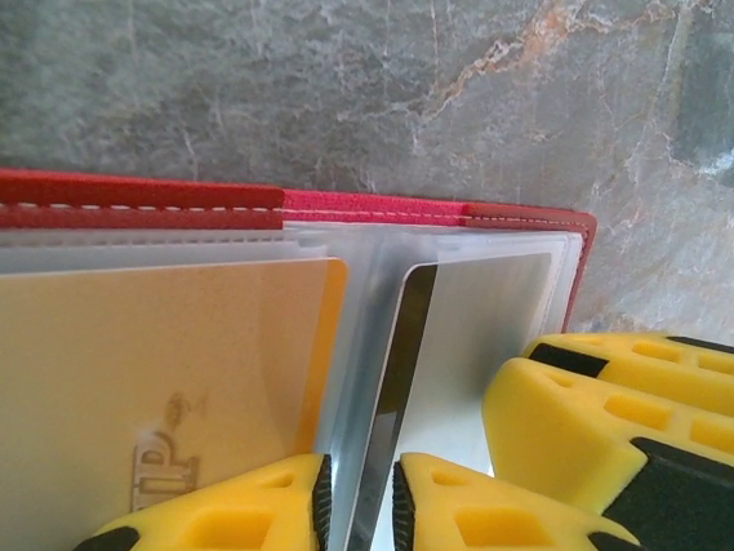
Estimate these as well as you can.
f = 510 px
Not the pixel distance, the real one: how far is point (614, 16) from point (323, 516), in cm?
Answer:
About 12.1 cm
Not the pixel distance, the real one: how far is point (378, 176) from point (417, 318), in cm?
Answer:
About 2.8 cm
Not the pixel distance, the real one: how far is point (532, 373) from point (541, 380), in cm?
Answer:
About 0.4 cm
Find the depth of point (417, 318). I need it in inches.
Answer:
About 3.8 in
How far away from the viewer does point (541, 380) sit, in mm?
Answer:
About 101 mm
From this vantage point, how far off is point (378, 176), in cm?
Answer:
About 8.6 cm
